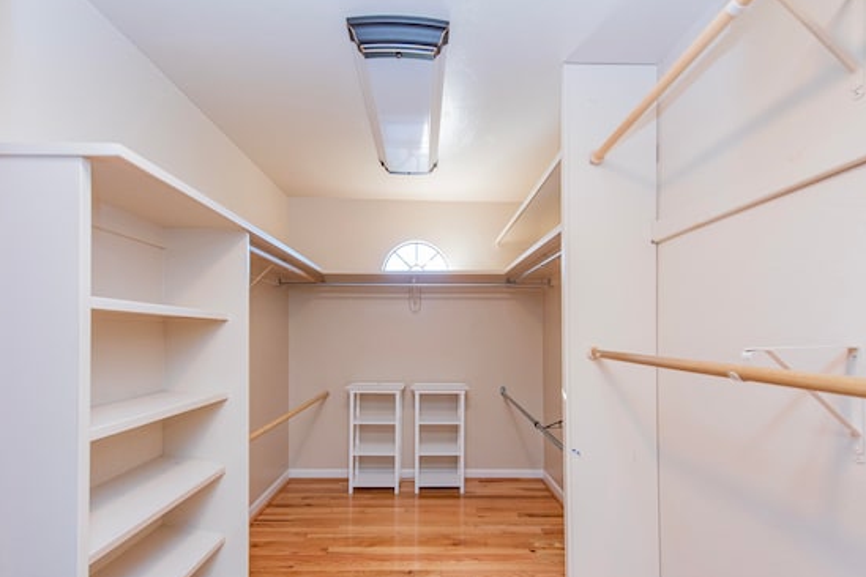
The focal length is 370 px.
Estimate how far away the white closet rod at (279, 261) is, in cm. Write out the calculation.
Opposite edges: (249, 247), (311, 279)
Physical size ≈ 41.1 cm
Size in the image = sqrt((311 - 249)^2 + (279 - 247)^2) = 70 px
Depth = focal length * physical size / size in the image = 370 * 41.1 / 70 = 217.2 cm
